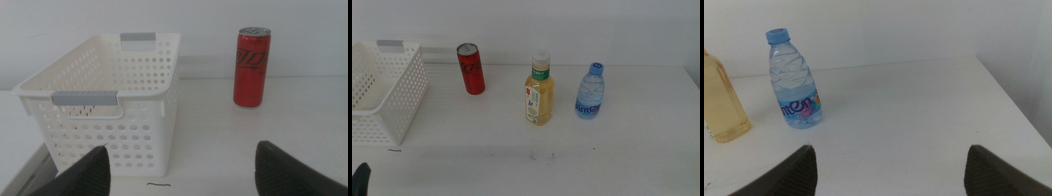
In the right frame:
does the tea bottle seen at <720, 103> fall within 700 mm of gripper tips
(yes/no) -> yes
